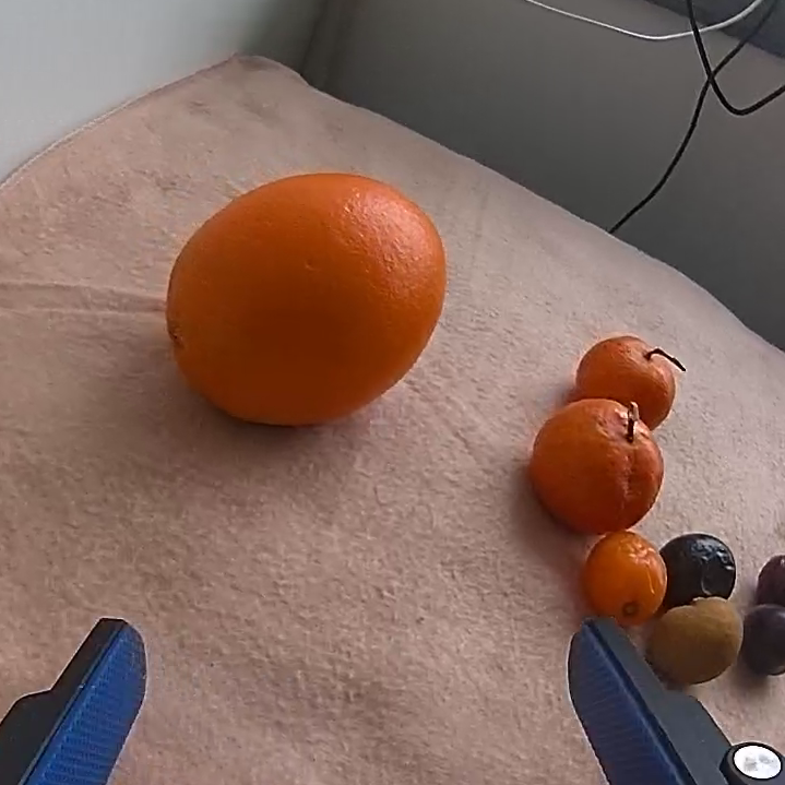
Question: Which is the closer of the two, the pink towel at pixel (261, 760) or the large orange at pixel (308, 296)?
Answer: pink towel

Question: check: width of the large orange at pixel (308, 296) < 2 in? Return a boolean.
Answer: false

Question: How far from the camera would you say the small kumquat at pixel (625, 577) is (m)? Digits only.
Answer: 0.170

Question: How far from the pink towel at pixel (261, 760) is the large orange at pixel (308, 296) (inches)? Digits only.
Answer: 4.0

